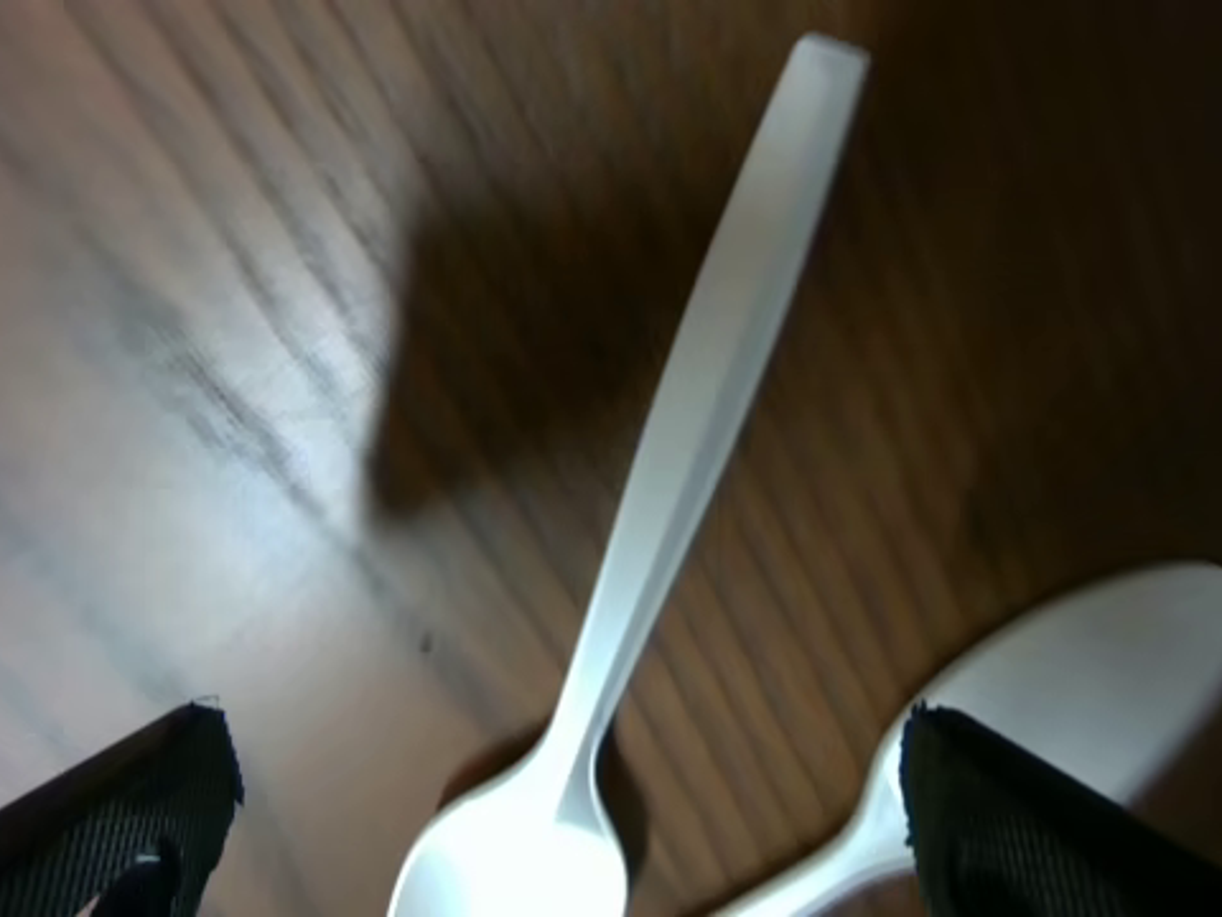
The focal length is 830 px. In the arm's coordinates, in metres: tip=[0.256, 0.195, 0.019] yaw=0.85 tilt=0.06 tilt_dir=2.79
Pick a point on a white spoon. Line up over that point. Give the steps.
White spoon: at (515, 854)
Spot straight below the gripper: (558, 609)
Gap right in the image ~ -0.007 m
Gap up in the image ~ -0.049 m
Image right, in the arm's axes = (cos(yaw), sin(yaw)) = (cos(0.85), sin(0.85)) = (0.660, 0.751)
Image up, in the arm's axes = (-sin(yaw), cos(yaw)) = (-0.751, 0.660)
Move = gap right * image right + gap up * image up = -0.007 * (0.660, 0.751) + (-0.049) * (-0.751, 0.660) = (0.032, -0.038) m
Target = tip + move = (0.256, 0.195) + (0.032, -0.038) = (0.288, 0.157) m
Distance to move = sqrt(0.032**2 + (-0.038)**2) = 0.050 m
Lined up already (within 0.02 m)? 0.050 >= 0.02, so no
